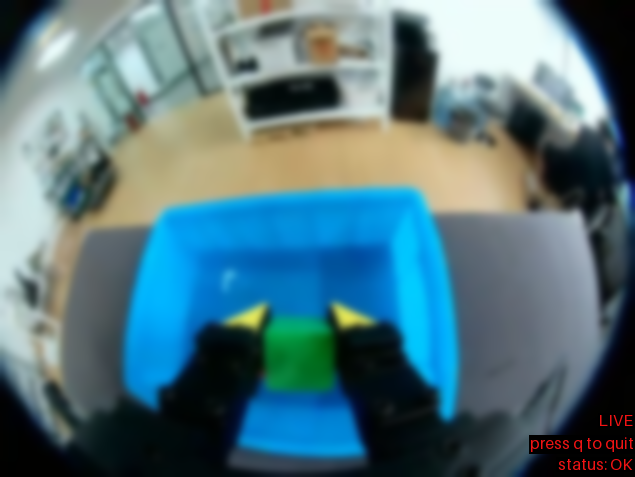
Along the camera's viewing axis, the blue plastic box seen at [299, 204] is six inches out.
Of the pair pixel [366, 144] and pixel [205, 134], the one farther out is pixel [205, 134].
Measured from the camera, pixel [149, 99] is eighty-nine inches away.
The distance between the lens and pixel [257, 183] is fifty-one inches.
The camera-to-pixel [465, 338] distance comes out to five inches.
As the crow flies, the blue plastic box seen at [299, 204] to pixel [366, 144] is fifty-five inches.
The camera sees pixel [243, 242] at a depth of eight inches.
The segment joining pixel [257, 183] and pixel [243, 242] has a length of forty-six inches.
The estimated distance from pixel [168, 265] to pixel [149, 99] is one hundred fifty-six inches.
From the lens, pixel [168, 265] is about six inches away.
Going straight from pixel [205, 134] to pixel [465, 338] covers eighty-eight inches.
